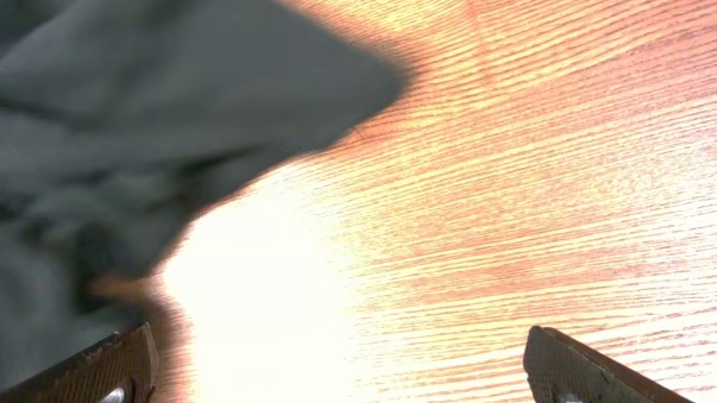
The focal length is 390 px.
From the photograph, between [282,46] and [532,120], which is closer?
[532,120]

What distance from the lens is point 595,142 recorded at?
0.183 m

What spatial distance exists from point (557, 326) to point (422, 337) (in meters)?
0.064

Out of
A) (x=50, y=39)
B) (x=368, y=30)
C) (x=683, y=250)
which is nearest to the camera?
(x=683, y=250)

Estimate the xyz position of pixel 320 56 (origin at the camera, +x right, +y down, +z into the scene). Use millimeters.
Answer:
(-22, -84, 224)

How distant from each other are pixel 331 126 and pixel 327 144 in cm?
1.0

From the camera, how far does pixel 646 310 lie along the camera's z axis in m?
0.174

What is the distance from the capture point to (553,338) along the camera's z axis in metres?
0.086

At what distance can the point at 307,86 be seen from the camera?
22.5 cm

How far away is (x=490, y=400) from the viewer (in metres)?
0.190

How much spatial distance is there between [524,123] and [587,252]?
6.8 centimetres

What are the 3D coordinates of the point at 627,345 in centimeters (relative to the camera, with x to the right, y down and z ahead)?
(12.1, 6.5, 17.5)

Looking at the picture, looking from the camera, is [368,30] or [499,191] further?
[368,30]

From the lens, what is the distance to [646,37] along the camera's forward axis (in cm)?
18.0

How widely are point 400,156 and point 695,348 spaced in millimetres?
156

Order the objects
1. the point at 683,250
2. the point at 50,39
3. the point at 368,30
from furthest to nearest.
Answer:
the point at 50,39
the point at 368,30
the point at 683,250

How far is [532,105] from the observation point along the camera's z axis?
192mm

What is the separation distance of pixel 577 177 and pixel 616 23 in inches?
2.96

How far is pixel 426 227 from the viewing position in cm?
20.2

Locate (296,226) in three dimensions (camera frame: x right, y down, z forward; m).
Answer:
(-0.036, 0.014, 0.222)

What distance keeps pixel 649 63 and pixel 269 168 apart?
7.81 inches

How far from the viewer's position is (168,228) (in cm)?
24.7

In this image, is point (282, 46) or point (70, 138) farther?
point (70, 138)
